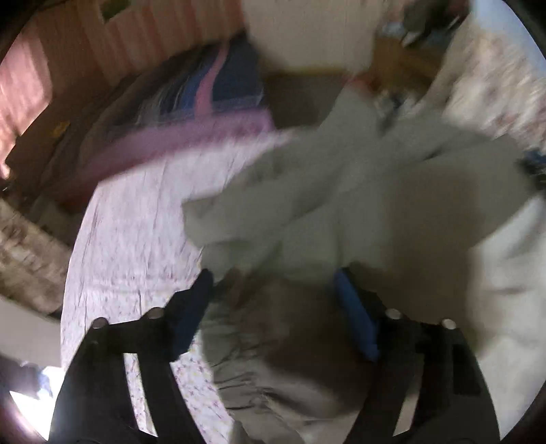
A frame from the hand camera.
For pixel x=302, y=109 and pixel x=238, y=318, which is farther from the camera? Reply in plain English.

For pixel x=302, y=109 versus pixel x=238, y=318, the deeper object is pixel x=302, y=109.

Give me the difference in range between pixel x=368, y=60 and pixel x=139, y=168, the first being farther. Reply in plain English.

The depth of pixel x=368, y=60 exceeds that of pixel x=139, y=168 by 146.8 cm.

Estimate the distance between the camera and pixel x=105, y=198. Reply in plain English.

The picture puts pixel x=105, y=198 at a depth of 24.4 cm.

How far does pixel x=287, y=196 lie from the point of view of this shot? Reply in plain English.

In camera coordinates, pixel x=287, y=196 has a depth of 15.0 cm.

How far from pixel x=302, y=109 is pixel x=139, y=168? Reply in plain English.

The straight-line distance between pixel x=139, y=168 and pixel x=302, y=109 is 156.8 cm.

